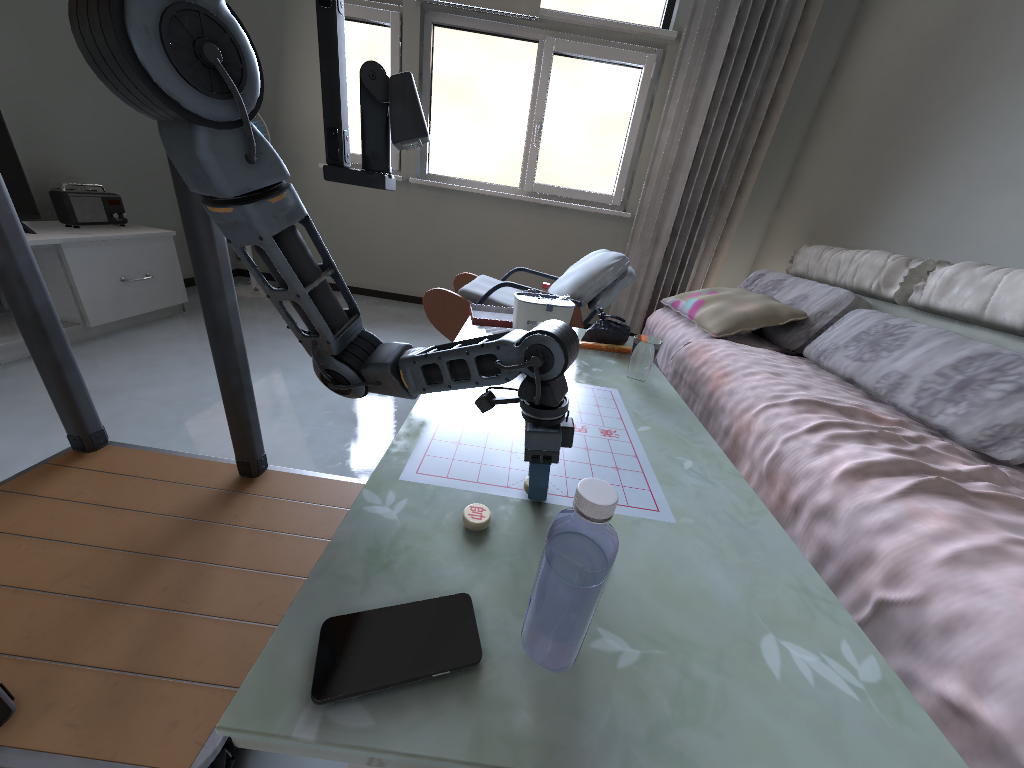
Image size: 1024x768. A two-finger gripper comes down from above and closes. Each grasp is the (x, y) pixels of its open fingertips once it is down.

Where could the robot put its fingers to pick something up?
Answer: [[458, 504], [495, 536]]

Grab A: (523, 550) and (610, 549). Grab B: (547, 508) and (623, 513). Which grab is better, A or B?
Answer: B

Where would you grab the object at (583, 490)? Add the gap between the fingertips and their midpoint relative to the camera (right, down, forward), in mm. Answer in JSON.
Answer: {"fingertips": [[558, 506], [621, 532]], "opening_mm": 55, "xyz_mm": [65, 114, 310]}

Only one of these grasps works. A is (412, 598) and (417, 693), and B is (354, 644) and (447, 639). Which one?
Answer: A

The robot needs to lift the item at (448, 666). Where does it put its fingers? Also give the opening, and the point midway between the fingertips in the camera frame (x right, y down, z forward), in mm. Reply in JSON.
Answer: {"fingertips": [[400, 598], [402, 695]], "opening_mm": 90, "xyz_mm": [-110, 256, 363]}

